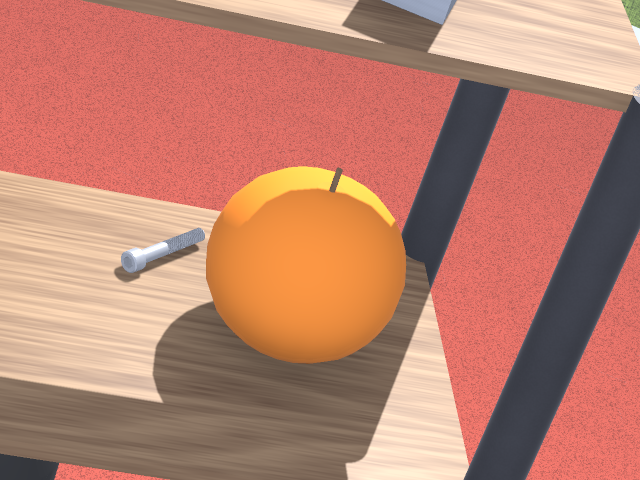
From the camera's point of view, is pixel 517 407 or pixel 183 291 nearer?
pixel 517 407

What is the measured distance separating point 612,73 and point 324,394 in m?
0.20

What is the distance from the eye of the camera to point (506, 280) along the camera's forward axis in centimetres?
336.2

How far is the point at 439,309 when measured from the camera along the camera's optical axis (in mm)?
3245

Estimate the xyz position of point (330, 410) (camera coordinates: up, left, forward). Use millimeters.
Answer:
(-67, -4, 845)

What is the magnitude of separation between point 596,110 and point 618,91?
3.22 meters

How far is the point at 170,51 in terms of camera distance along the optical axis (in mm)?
3636

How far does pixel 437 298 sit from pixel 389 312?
2.43 metres

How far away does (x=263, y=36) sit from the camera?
0.69 m

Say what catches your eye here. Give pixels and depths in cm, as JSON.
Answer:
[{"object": "bolt", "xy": [159, 250], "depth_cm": 88.7}]

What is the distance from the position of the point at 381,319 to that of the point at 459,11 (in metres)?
0.16

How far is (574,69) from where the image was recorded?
71.7cm

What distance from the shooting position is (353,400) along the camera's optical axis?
85.5 centimetres

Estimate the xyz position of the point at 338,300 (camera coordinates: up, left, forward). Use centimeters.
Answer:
(-2.3, -0.7, 82.0)

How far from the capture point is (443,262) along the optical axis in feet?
11.00

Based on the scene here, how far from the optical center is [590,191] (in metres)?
0.74

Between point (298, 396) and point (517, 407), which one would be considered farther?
point (298, 396)

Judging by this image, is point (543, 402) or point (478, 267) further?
point (478, 267)
